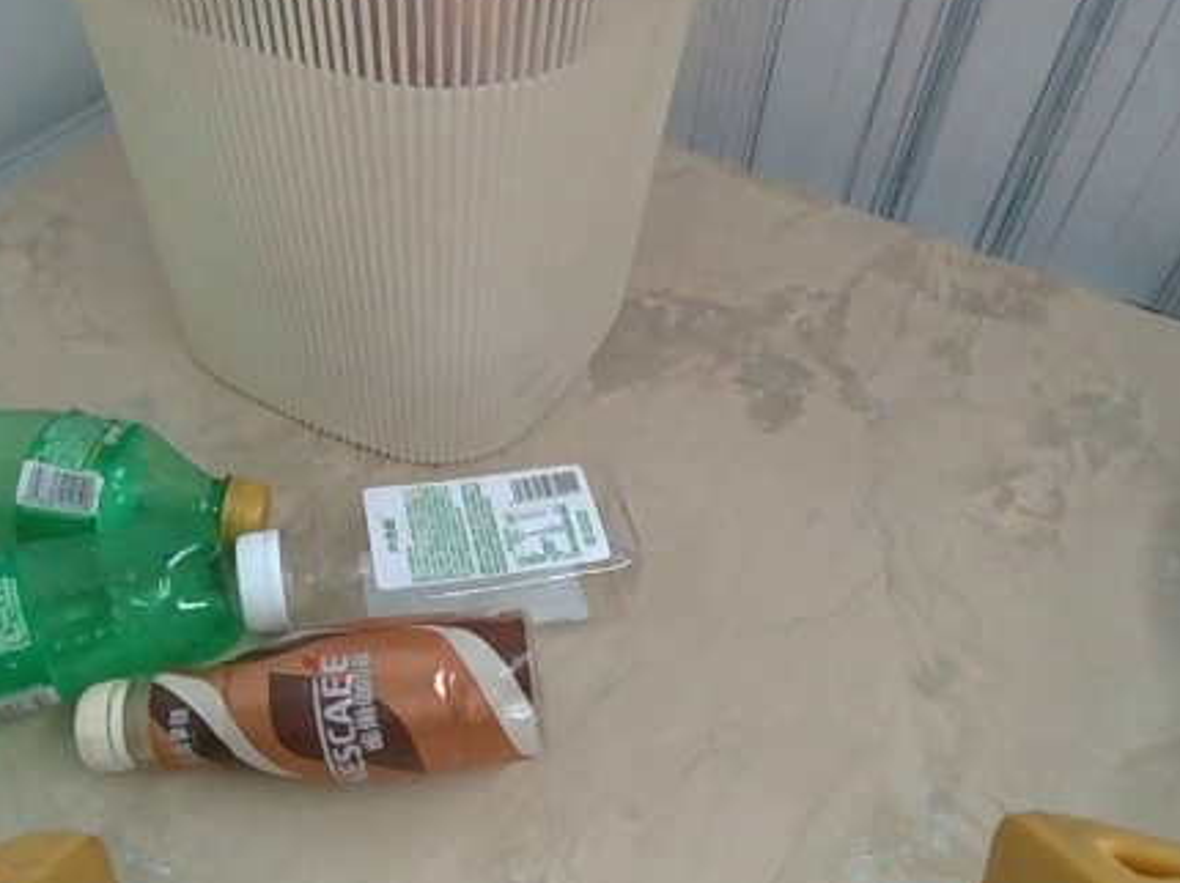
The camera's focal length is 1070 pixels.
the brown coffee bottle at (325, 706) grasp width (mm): 49
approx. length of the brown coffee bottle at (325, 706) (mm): 162
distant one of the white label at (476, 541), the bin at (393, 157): white label
